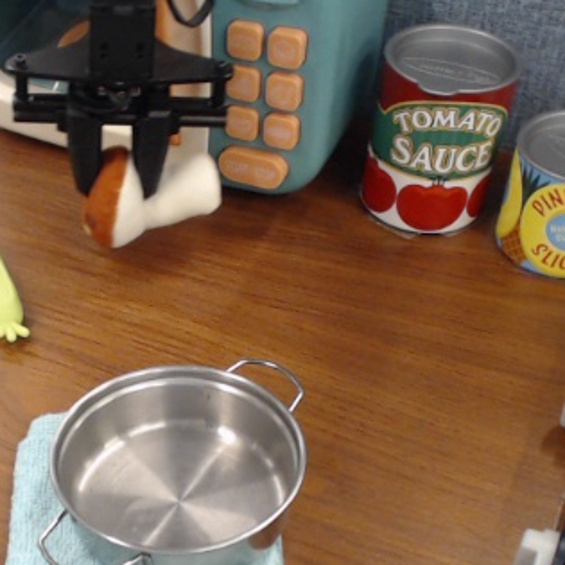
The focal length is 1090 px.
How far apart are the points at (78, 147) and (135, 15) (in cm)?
7.0
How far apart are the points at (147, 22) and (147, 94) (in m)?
0.050
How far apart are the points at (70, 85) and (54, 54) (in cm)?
1.5
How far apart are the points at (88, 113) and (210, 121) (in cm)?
5.8
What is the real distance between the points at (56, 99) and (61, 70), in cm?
1.9
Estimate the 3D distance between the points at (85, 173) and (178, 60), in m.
0.068
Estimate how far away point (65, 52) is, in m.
0.502
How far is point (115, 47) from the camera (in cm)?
47.7
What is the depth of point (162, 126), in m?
0.504
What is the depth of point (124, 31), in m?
0.471
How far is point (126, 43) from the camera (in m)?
0.476
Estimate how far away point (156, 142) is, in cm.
51.1
